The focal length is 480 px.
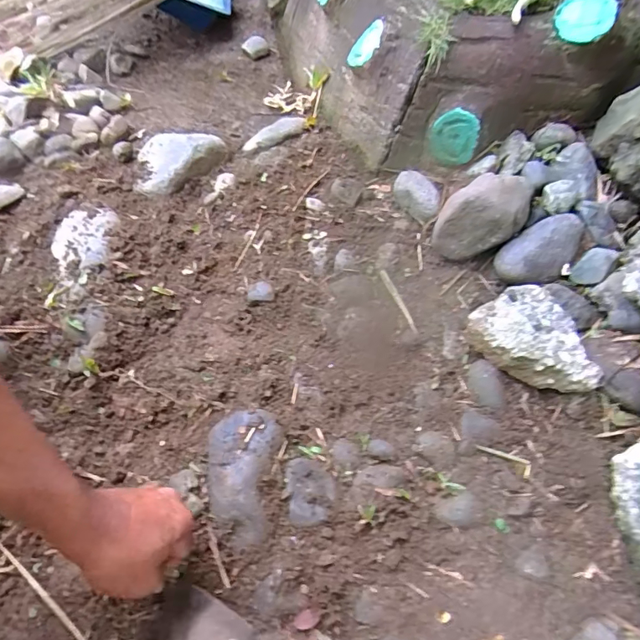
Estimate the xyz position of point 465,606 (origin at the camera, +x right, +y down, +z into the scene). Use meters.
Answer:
(0.135, 0.265, 0.450)

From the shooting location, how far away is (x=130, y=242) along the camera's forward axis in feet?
2.033

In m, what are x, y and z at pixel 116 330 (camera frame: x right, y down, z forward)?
(-0.234, 0.012, 0.558)

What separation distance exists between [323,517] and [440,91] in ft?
1.732

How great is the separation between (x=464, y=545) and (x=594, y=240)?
40.3 cm

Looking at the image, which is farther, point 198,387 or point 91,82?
point 91,82

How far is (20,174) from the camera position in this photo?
0.689m

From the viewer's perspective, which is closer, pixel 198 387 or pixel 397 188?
pixel 198 387

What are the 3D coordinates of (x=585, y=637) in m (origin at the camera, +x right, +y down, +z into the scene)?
(0.238, 0.284, 0.433)

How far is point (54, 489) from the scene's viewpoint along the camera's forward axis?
0.319m

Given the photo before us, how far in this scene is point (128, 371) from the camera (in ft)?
1.770

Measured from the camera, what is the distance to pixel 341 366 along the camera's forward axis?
0.556m

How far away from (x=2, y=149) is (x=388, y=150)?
545 mm

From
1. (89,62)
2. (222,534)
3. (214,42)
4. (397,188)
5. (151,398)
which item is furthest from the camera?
(214,42)

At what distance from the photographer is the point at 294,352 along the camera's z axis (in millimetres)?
566

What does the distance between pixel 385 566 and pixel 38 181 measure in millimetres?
676

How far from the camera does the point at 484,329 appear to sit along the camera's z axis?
532 mm

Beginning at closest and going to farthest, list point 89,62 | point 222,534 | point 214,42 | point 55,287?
point 222,534, point 55,287, point 89,62, point 214,42

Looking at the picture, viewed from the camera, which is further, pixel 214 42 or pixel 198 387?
pixel 214 42

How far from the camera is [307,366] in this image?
55.5 cm

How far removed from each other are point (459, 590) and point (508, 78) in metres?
0.602

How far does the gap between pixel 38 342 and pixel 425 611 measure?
19.61 inches

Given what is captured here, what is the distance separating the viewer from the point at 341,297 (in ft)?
1.978
